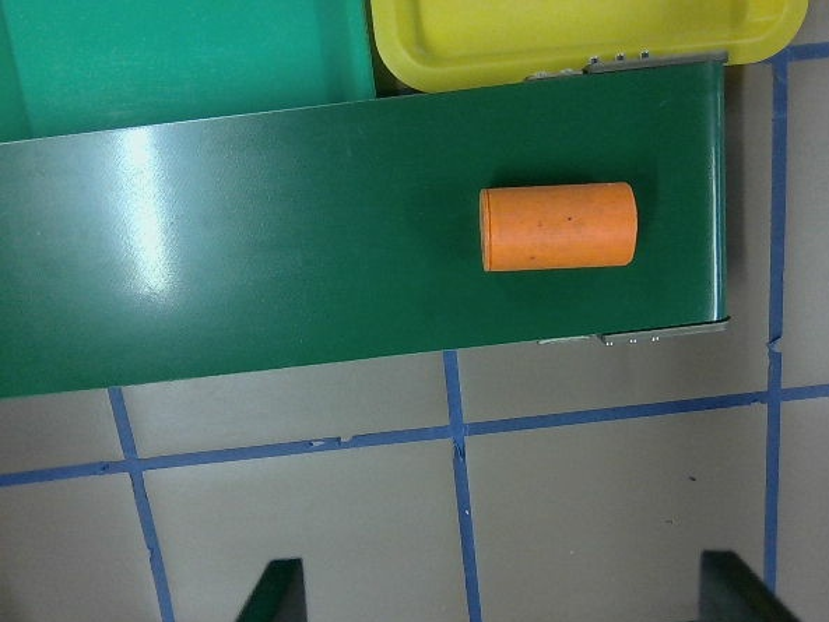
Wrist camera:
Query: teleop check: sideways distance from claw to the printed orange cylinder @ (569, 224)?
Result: Right 2.0 in.
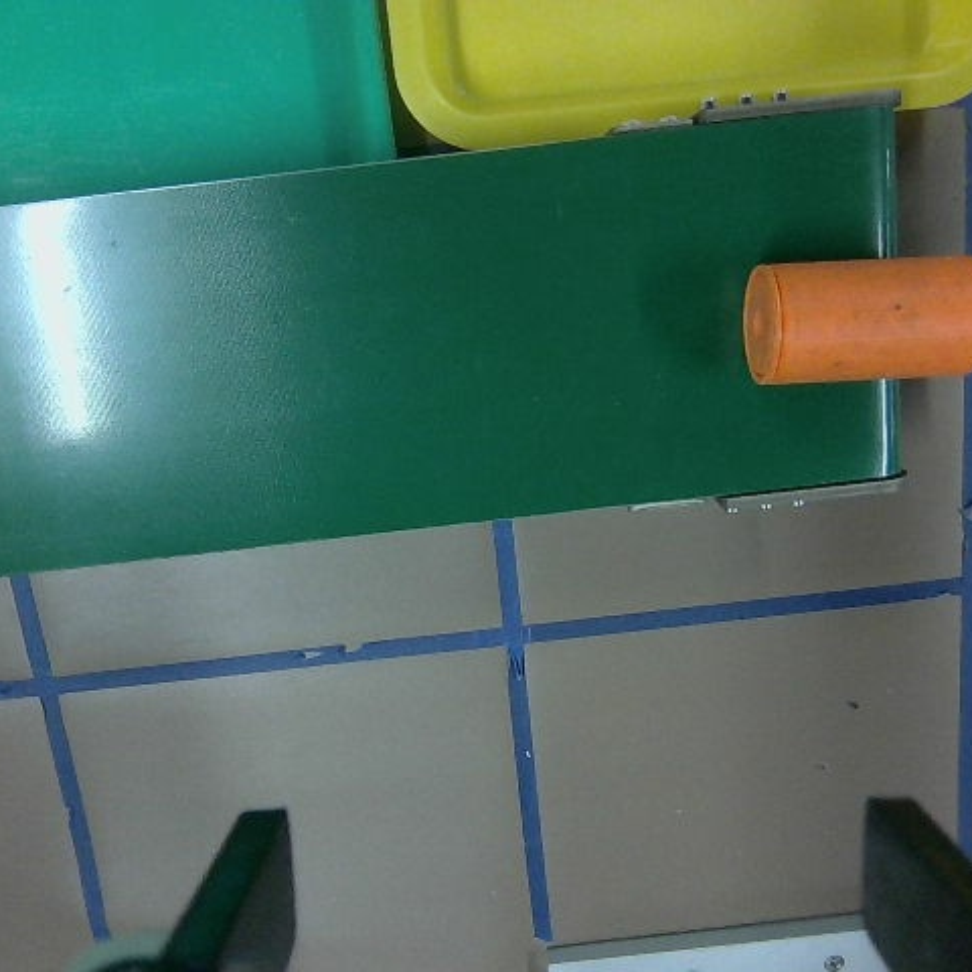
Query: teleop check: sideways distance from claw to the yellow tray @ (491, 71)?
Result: Left 0.7 in.
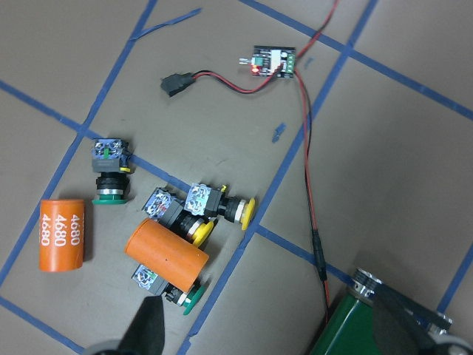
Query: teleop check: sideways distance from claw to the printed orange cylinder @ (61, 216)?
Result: Left 8.3 in.
